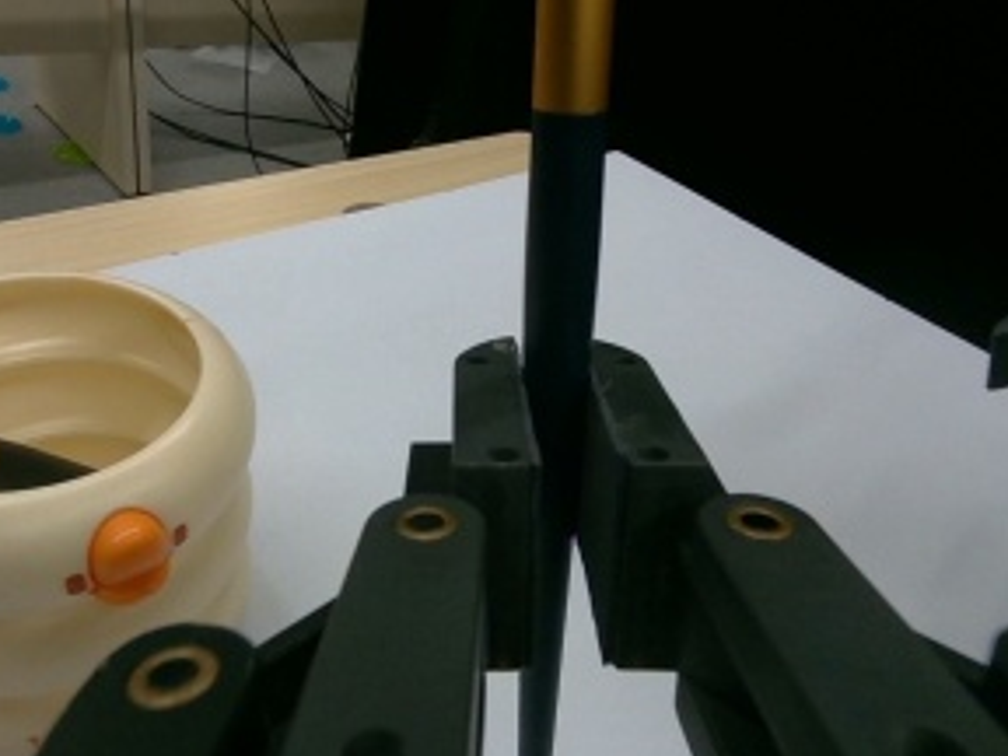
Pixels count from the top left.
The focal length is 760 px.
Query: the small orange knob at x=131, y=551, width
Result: 16 mm
